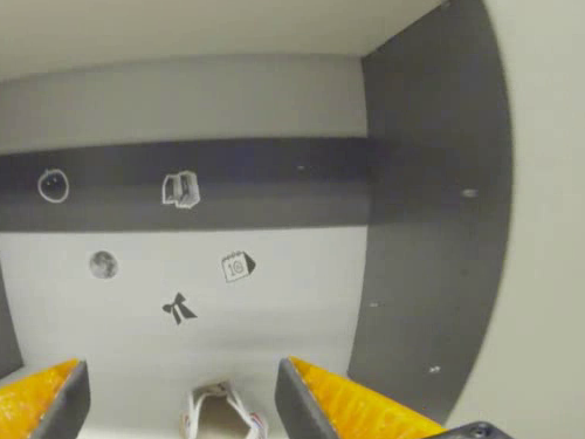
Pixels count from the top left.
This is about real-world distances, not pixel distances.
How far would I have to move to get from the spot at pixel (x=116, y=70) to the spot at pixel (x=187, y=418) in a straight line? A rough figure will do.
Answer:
445 mm
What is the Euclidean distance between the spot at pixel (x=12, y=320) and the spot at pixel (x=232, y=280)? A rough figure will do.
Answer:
336 mm
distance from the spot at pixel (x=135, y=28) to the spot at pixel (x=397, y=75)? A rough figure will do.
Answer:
261 mm
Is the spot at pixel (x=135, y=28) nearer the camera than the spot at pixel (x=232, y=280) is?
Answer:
yep
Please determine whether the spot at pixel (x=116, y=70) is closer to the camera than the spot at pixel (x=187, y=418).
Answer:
nope
